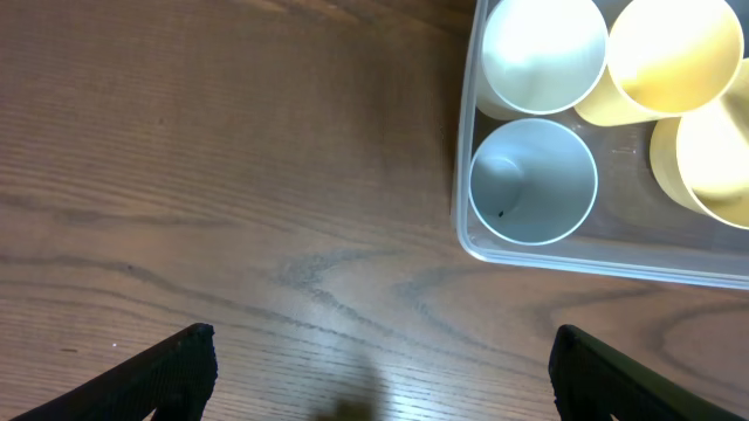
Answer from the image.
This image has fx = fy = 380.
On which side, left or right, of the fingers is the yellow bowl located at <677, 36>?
Right.
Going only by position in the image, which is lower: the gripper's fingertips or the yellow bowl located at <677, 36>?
The gripper's fingertips.
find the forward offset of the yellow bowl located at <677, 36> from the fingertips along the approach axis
19.4 cm.
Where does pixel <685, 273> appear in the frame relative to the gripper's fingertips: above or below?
Above.
